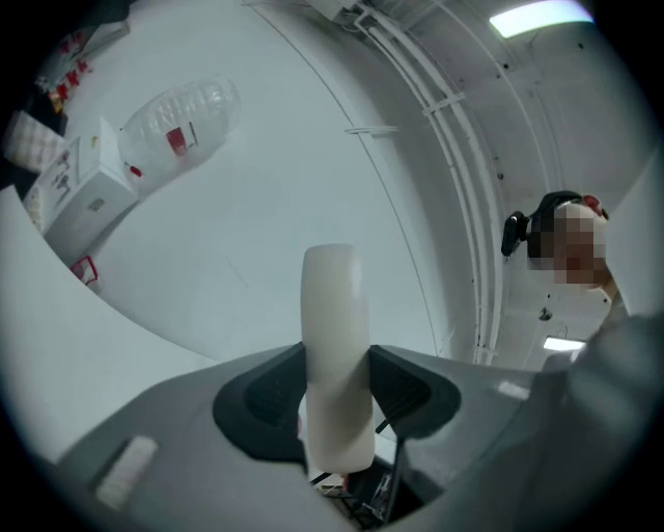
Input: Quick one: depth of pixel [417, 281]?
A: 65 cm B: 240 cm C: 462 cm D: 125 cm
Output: D
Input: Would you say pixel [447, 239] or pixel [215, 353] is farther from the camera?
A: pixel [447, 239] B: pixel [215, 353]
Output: A
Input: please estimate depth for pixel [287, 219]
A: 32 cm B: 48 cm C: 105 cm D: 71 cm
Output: D
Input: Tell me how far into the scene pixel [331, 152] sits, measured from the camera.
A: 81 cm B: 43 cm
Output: A
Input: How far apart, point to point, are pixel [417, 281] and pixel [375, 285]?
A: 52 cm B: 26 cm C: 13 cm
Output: A
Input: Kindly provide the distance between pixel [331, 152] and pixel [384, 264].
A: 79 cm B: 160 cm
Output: A
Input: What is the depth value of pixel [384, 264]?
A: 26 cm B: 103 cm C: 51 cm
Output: B
